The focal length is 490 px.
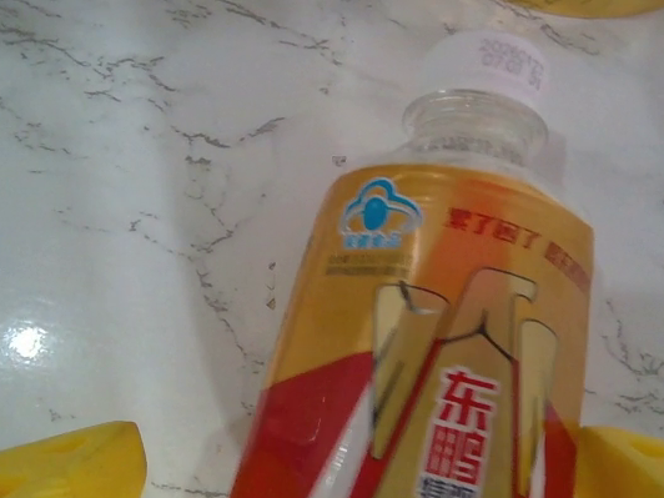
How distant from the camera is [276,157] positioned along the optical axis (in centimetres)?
14.0

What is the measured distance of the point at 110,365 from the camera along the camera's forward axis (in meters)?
0.127

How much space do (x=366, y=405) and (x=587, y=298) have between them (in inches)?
1.84

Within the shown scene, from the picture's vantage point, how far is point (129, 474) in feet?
0.293

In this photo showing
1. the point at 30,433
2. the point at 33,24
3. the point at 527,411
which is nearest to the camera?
the point at 527,411

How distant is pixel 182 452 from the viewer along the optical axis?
4.83 inches

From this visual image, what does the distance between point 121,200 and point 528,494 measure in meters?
0.119

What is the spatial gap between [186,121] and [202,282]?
46mm

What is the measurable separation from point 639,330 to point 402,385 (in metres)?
0.097

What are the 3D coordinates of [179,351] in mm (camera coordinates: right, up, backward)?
(-39, -26, -128)

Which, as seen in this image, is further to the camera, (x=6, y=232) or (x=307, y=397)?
(x=6, y=232)

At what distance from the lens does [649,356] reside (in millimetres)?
131

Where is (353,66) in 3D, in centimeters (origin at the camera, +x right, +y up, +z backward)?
(0.7, 5.4, -14.7)

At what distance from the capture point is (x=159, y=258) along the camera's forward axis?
0.133m

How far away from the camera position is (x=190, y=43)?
0.147 metres

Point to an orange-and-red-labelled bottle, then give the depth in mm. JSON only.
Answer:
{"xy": [443, 395], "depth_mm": 71}

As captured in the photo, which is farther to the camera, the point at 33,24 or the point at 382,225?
the point at 33,24

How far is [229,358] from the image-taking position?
0.420ft
